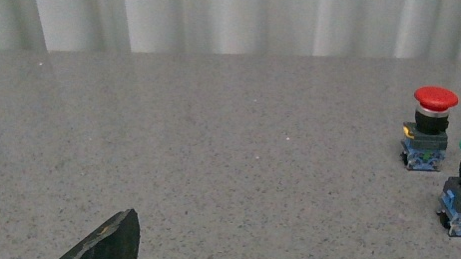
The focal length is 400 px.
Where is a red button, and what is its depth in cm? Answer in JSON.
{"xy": [434, 98], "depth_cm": 35.3}
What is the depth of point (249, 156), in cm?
40.8
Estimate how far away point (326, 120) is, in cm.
47.9
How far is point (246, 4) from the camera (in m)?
0.657
